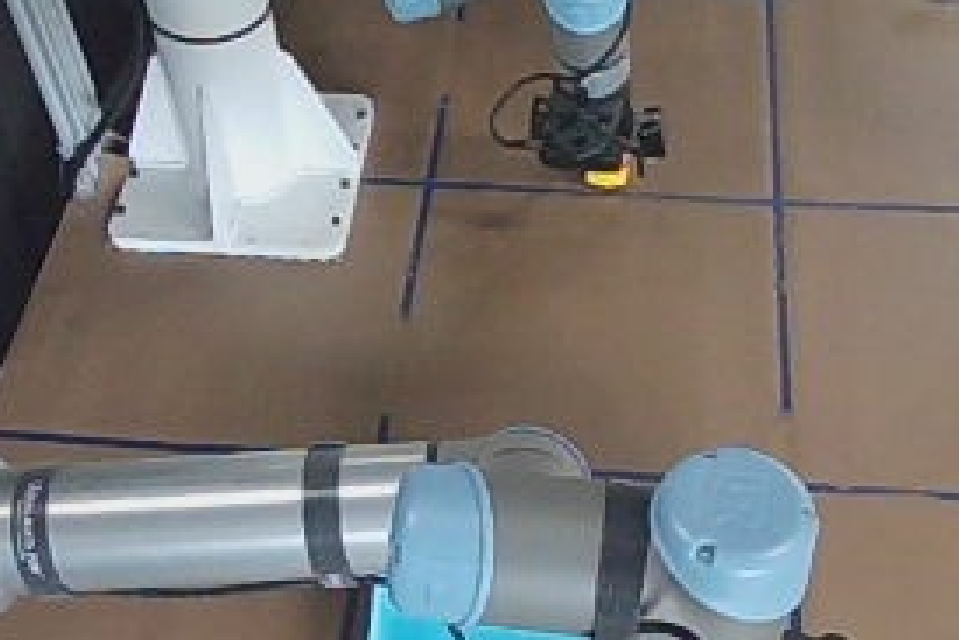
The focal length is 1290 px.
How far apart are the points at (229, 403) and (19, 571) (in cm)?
59.0
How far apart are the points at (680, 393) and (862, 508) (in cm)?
21.7
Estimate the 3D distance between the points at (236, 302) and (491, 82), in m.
0.45
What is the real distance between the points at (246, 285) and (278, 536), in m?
0.74
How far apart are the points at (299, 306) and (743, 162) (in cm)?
54.3
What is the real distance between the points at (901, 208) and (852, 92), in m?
0.21
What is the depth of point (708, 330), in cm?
135.1
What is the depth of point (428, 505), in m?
0.59
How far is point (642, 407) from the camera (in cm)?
129.6
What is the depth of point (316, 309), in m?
1.37
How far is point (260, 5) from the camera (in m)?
1.28
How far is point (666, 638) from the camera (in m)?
0.60
